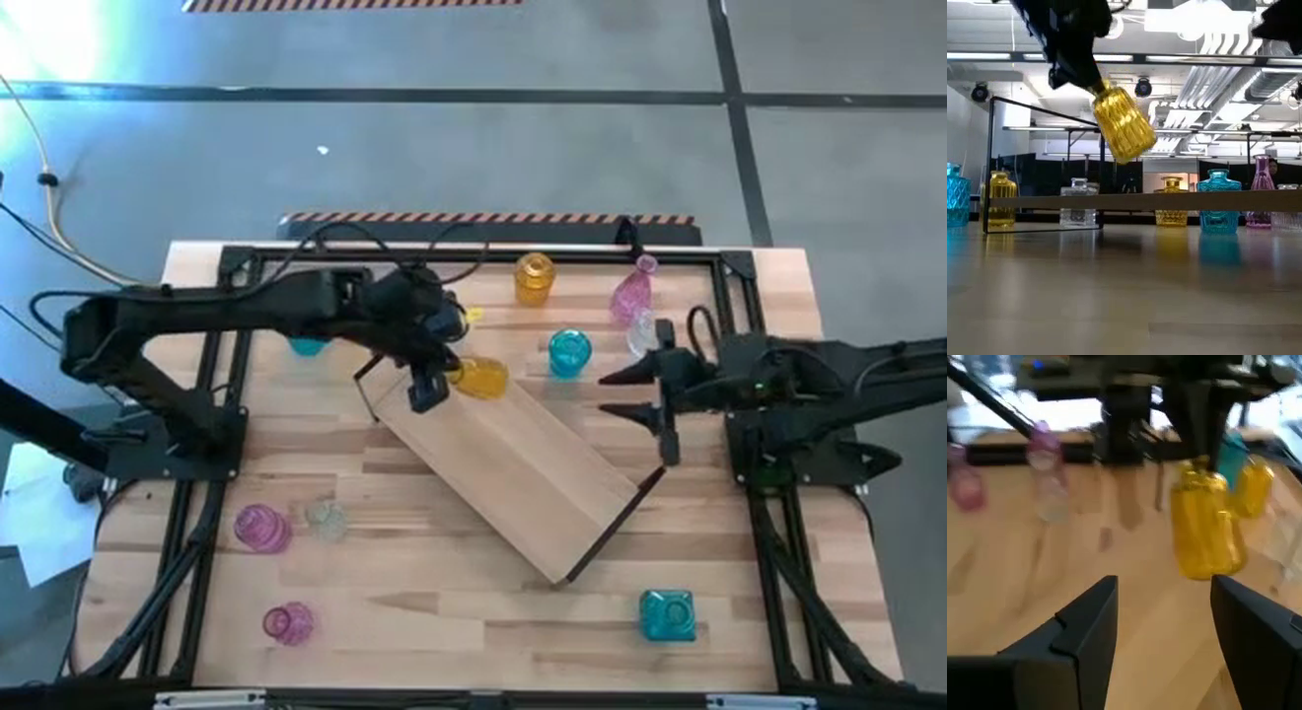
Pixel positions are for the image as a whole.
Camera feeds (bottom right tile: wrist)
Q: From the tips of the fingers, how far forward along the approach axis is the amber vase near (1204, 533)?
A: 172 mm along the approach axis.
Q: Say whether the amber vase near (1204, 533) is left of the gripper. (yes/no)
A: no
